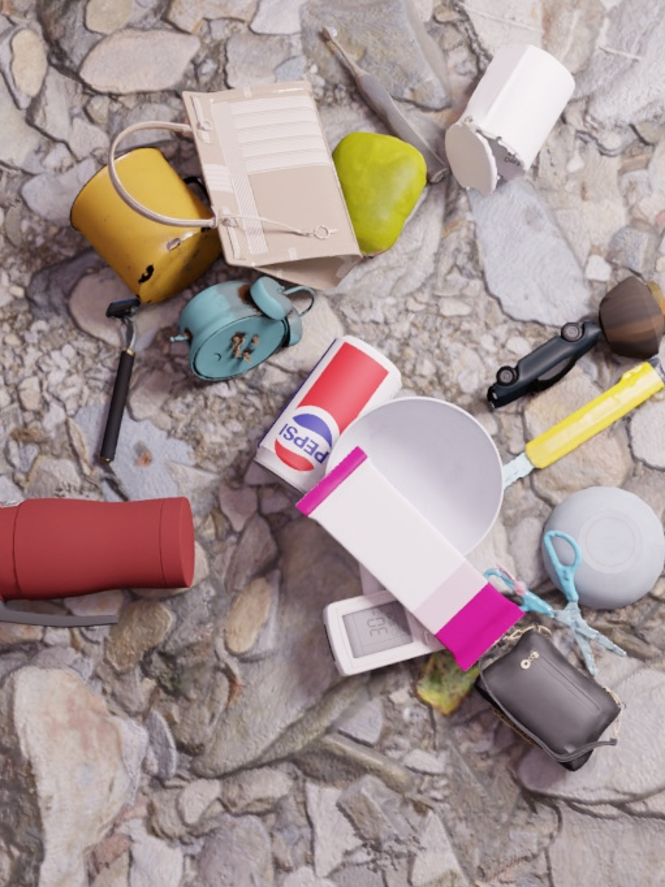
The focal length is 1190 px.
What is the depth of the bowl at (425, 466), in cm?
98.8
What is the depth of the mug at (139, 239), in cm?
103.4
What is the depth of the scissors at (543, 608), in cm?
98.9
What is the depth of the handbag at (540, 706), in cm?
97.5
